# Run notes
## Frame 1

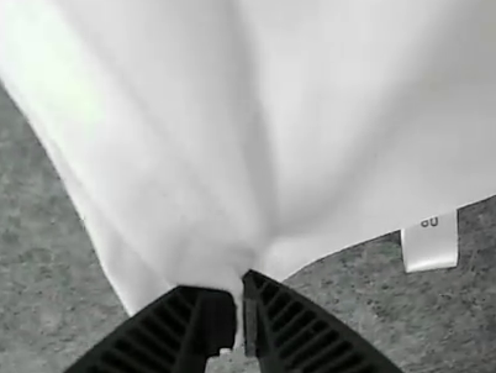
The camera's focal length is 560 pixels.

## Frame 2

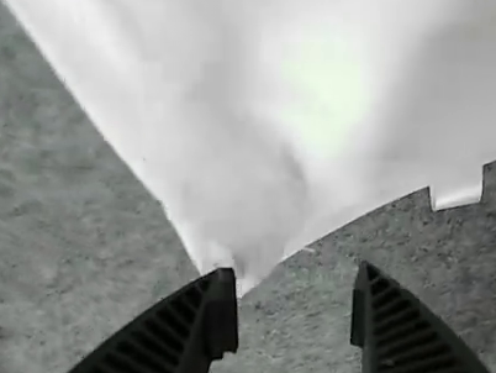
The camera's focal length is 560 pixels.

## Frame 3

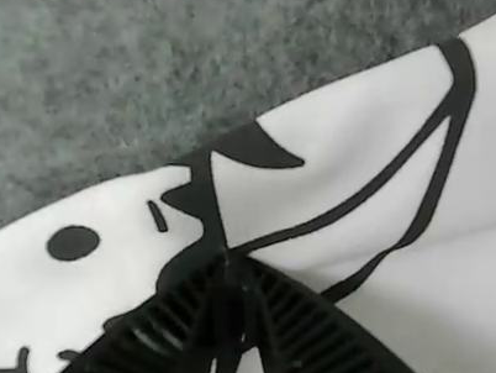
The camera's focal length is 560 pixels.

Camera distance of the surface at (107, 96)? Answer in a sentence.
The surface at (107, 96) appears at a camera distance of 111 mm.
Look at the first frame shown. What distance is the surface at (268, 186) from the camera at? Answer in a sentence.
In camera coordinates, the surface at (268, 186) has a depth of 128 mm.
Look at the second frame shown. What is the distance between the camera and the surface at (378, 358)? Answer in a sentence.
The depth of the surface at (378, 358) is 92 mm.
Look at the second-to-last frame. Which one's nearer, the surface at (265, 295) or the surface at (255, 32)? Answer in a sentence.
In the comparison between the surface at (265, 295) and the surface at (255, 32), the closer to the camera is the surface at (255, 32).
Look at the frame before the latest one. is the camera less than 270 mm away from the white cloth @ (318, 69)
Yep
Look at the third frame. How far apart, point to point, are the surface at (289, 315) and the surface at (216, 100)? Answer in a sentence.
Measured point to point, the surface at (289, 315) and the surface at (216, 100) are 44 mm apart.
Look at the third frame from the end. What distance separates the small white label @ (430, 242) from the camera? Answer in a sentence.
Judging by eye, the small white label @ (430, 242) is 148 mm from the camera.
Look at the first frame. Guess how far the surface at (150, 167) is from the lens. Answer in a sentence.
The distance between the lens and the surface at (150, 167) is 123 mm.
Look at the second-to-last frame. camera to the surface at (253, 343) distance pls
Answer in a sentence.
The surface at (253, 343) lies at roughly 210 mm from the camera.
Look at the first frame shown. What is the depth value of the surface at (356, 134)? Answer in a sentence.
The distance between the lens and the surface at (356, 134) is 121 mm.
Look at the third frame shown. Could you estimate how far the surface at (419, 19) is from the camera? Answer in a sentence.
The camera is separated from the surface at (419, 19) by 109 mm.
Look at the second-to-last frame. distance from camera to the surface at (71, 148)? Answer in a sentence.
The camera depth at the surface at (71, 148) is 142 mm.
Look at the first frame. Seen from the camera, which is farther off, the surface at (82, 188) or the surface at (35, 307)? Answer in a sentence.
Given the surface at (82, 188) and the surface at (35, 307), the farther one from the lens is the surface at (35, 307).
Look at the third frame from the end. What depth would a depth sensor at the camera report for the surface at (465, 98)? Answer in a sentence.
The camera sees the surface at (465, 98) at a depth of 120 mm.
